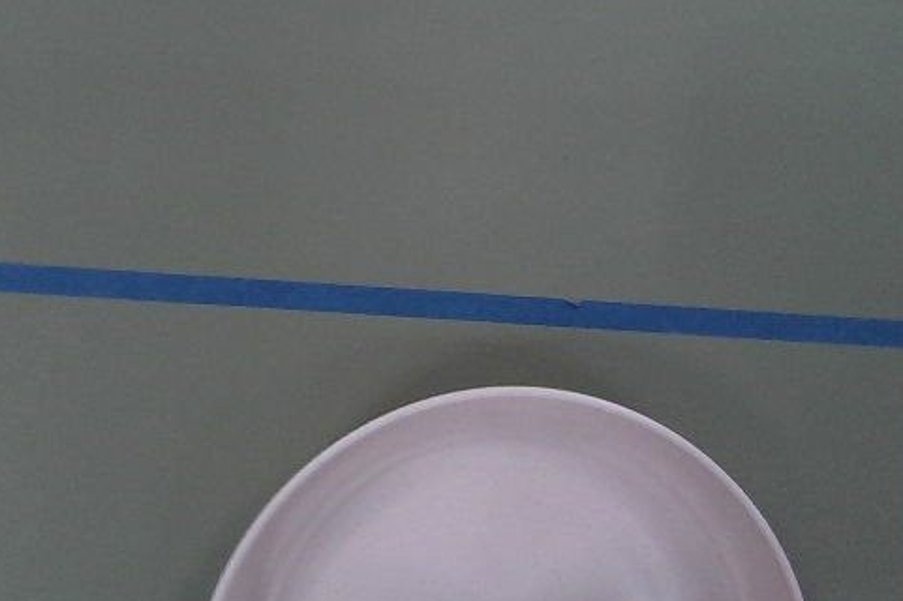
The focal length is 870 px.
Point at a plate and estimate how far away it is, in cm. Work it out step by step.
Pixel: (492, 536)
Opposite edges: (244, 536), (774, 536)
Size in pixels = 774 − 244 = 530 px
True size ≈ 17.0 cm
Depth = focal length × true size ÷ size in pixels = 870 × 17.0 ÷ 530 = 27.9 cm
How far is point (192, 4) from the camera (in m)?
0.300
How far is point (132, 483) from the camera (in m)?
0.296
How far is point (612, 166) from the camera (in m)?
0.304
